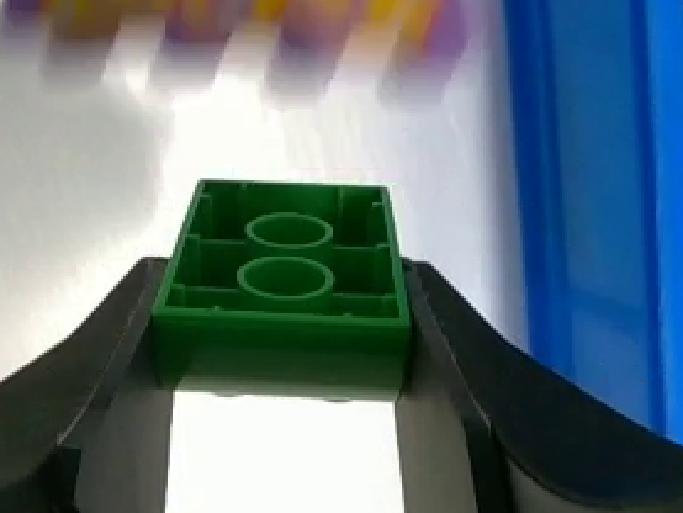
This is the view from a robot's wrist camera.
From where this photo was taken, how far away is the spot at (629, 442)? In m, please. 0.08
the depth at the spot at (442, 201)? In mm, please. 321
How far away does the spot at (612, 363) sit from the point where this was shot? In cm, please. 29
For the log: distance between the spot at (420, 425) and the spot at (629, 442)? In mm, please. 36
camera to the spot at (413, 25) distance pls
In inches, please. 5
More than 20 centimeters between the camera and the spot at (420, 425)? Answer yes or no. no
